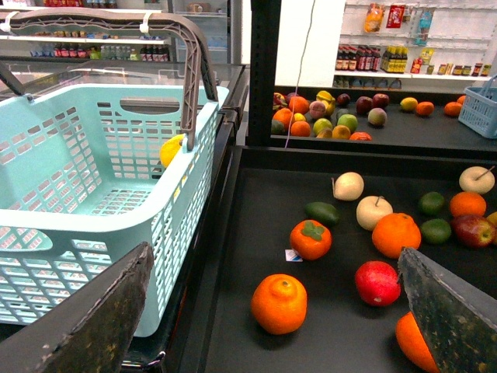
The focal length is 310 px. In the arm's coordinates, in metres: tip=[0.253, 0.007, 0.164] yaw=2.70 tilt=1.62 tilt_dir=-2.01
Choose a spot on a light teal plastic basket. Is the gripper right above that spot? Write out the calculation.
Light teal plastic basket: at (92, 225)
Going straight down, the gripper lands: below the image
Error right in the image ≈ -0.107 m
Error up in the image ≈ 0.086 m
Image right, in the arm's axes = (cos(yaw), sin(yaw)) = (cos(2.70), sin(2.70)) = (-0.904, 0.427)
Image up, in the arm's axes = (-sin(yaw), cos(yaw)) = (-0.427, -0.904)
Move = error right × image right + error up × image up = -0.107 × (-0.904, 0.427) + 0.086 × (-0.427, -0.904) = (0.060, -0.123) m
Target = tip + move = (0.253, 0.007) + (0.060, -0.123) = (0.313, -0.116) m
Length of the move = √(0.060² + (-0.123)²) = 0.137 m
Lined up (within 0.02 m)? 0.137 ≥ 0.02, so no
